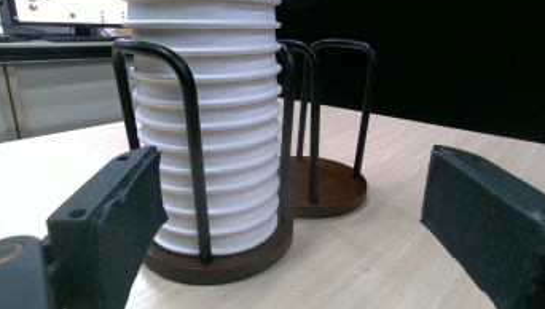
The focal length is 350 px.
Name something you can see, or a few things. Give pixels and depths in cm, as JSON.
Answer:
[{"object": "table", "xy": [367, 287], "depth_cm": 20.0}, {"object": "rack", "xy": [239, 258], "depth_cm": 20.2}]

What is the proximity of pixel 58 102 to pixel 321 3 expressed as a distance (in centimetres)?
113.4

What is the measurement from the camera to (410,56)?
46.73 inches

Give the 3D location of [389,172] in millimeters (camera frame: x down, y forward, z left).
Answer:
(19, 359, -119)

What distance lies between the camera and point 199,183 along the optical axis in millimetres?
174

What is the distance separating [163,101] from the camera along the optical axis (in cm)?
17.2

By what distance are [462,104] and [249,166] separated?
1.118 m

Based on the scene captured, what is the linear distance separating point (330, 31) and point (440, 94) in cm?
50.6

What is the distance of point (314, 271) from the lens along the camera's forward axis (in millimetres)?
212

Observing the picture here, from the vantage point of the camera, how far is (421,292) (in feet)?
0.652

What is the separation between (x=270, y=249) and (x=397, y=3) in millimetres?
1192

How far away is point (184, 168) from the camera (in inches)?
7.17

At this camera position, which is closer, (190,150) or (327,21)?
(190,150)

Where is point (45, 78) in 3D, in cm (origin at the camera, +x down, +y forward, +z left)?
(-29.3, 128.7, 88.0)

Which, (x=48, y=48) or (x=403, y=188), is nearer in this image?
(x=403, y=188)

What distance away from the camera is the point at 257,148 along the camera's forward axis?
0.194 m

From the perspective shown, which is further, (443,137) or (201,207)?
(443,137)

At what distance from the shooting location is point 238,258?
0.201 m
